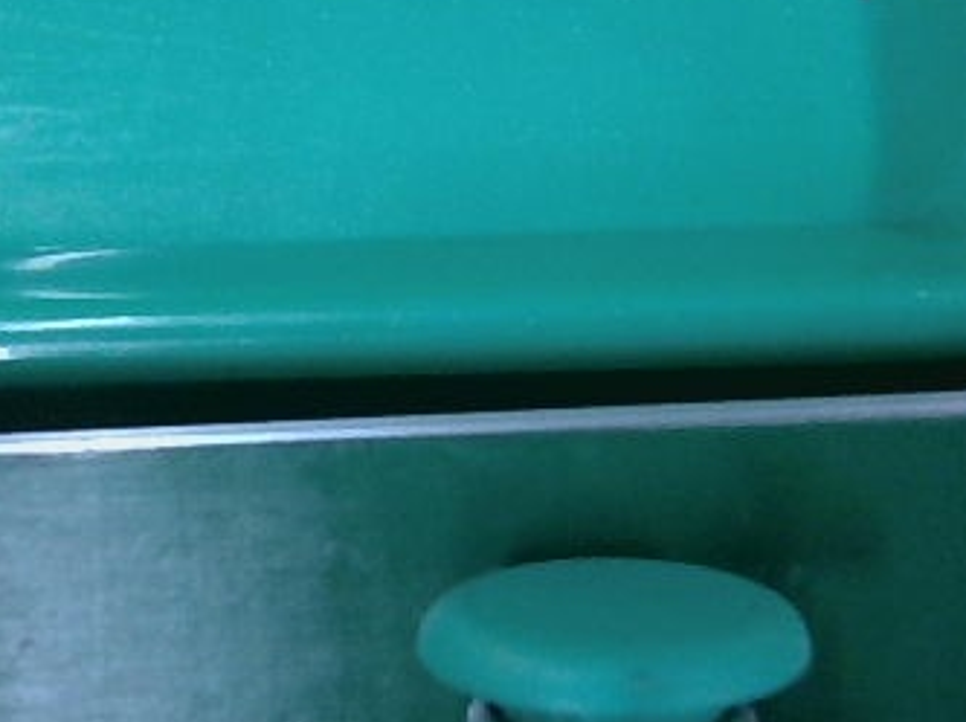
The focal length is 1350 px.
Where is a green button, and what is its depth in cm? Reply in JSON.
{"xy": [599, 650], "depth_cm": 13.2}
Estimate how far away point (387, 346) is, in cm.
19.7
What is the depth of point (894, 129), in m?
0.212
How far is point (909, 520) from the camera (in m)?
0.154
